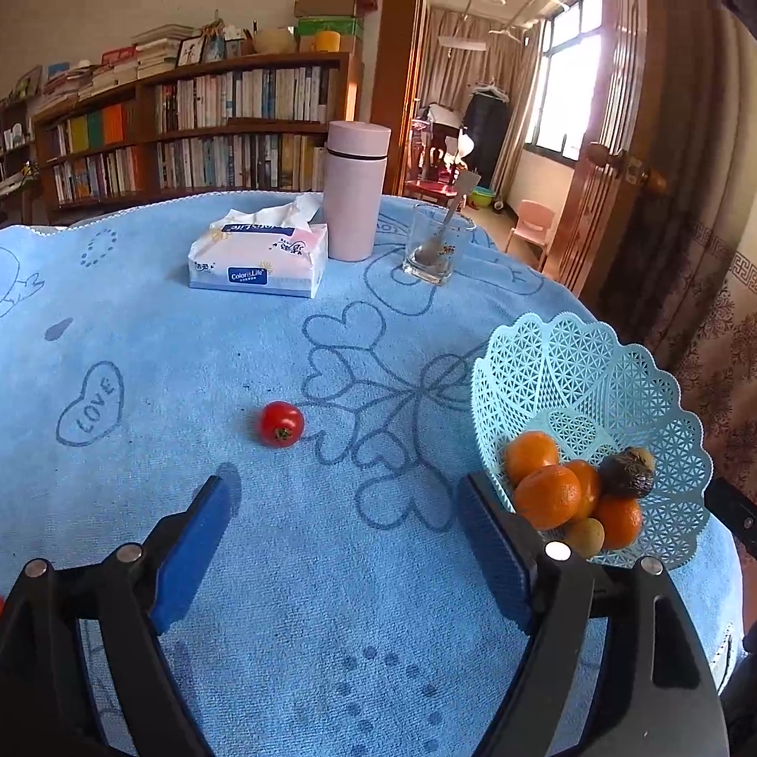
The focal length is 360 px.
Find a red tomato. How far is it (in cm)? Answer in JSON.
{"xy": [280, 418], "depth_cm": 21.0}
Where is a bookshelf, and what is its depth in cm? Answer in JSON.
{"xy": [112, 148], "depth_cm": 107.9}
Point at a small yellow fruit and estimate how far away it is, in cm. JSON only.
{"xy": [584, 537], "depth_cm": 15.5}
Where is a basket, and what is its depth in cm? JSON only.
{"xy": [561, 377], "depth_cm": 25.9}
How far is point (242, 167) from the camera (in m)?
1.112
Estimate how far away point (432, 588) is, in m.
0.165
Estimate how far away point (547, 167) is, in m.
2.693
